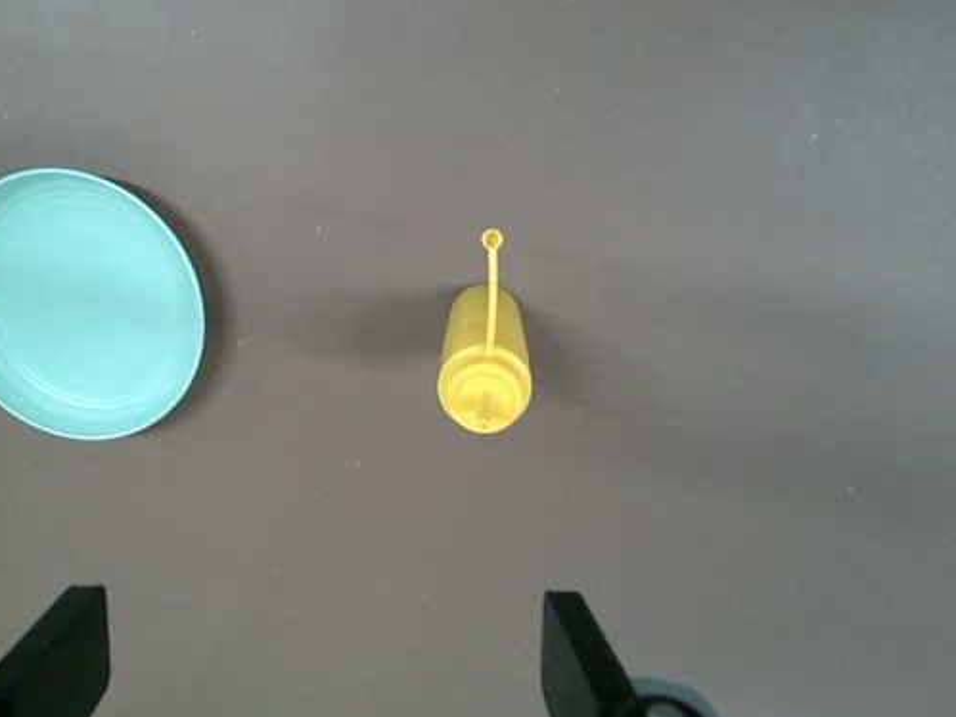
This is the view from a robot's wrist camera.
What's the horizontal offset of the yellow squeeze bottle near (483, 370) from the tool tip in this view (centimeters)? right: 6.3 centimeters
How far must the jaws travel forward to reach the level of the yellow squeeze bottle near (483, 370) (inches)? 8.0 inches
